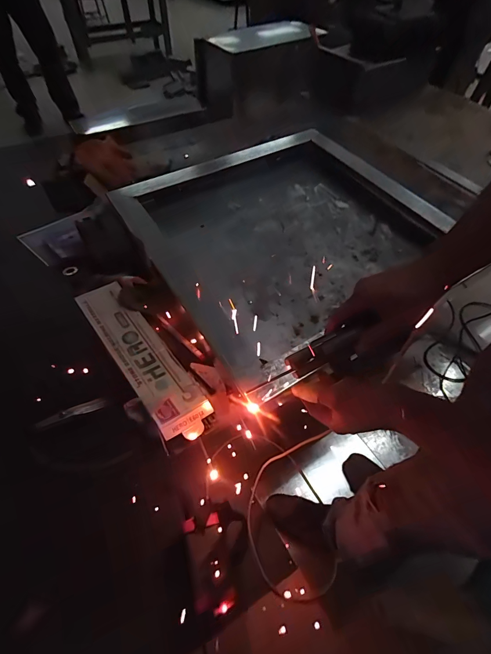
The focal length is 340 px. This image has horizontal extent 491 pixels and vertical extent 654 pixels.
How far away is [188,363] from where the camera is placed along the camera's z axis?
0.581 metres

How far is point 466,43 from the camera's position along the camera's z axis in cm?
165.6

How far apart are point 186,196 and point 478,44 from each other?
1.985 metres

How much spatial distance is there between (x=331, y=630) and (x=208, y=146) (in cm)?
139.4

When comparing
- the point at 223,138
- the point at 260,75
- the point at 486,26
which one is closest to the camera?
the point at 223,138

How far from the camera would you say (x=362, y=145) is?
1091 millimetres

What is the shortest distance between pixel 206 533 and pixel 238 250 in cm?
73.7

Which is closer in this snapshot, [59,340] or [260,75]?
[59,340]

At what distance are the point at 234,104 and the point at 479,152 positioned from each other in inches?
36.20

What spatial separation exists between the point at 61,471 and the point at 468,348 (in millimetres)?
1438

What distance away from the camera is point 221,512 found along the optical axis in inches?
39.42

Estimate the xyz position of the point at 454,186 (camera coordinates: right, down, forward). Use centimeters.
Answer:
(55.4, -37.1, 89.2)

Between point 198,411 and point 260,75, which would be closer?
point 198,411

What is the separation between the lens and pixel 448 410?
0.393 meters

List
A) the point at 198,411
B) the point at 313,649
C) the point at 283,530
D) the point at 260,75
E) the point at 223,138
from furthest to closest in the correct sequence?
1. the point at 260,75
2. the point at 223,138
3. the point at 283,530
4. the point at 313,649
5. the point at 198,411

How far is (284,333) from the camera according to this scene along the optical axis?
0.616 meters

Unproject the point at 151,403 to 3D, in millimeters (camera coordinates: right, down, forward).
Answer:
(-135, 109, 483)

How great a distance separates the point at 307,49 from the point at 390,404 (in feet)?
5.116

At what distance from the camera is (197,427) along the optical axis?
48.0cm

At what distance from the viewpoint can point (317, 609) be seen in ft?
2.833

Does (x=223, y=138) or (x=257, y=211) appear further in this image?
(x=223, y=138)

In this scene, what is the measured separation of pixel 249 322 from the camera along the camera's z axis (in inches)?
24.70

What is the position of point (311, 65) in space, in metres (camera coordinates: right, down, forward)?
(0.273, -1.084, 1.397)
